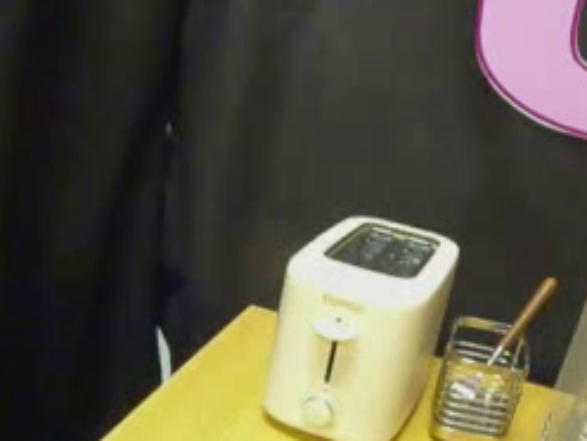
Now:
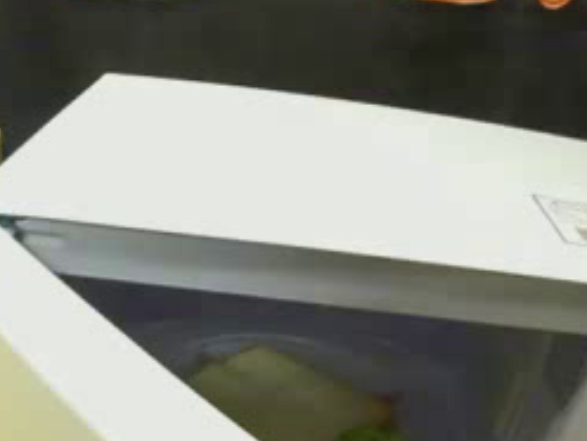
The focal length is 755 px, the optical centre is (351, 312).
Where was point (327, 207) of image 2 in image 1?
out of view
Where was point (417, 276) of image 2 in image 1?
out of view
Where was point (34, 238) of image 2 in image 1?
out of view
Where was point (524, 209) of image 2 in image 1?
out of view
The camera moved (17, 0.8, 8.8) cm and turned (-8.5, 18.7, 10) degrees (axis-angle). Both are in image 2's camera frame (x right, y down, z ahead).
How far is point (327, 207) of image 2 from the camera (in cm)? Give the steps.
Match in image 1: out of view, so can't triangulate
Depth by eye ≈ 32.4 cm
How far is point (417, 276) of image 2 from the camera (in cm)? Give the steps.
Match in image 1: out of view, so can't triangulate
Depth by eye ≈ 30.1 cm
